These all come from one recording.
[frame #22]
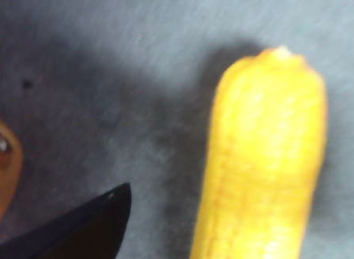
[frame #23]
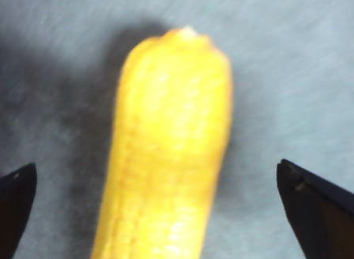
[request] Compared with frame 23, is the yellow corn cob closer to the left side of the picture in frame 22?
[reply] no
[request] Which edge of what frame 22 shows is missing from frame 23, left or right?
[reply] left
